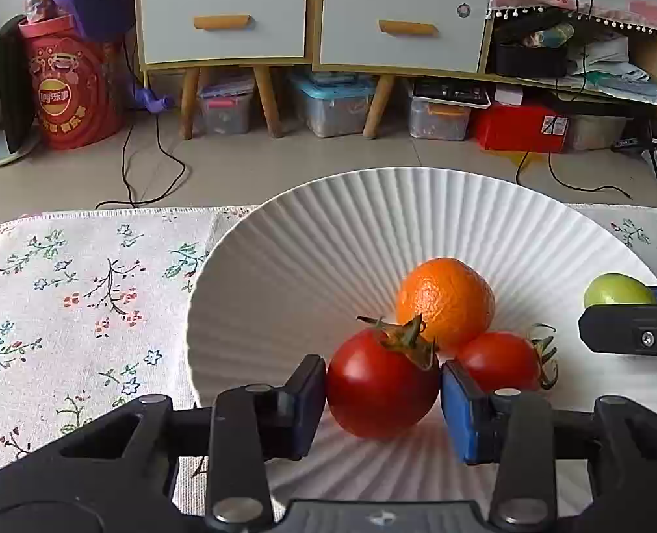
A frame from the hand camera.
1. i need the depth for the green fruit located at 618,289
6.3 inches.
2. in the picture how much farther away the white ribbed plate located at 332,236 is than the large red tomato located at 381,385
3.8 inches.
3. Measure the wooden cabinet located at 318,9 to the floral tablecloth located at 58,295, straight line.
33.4 inches.
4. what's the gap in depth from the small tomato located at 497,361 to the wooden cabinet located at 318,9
28.5 inches.
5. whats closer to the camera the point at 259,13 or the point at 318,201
The point at 318,201.
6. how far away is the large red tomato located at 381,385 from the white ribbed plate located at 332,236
4.3 inches.
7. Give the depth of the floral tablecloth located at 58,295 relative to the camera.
9.4 inches.
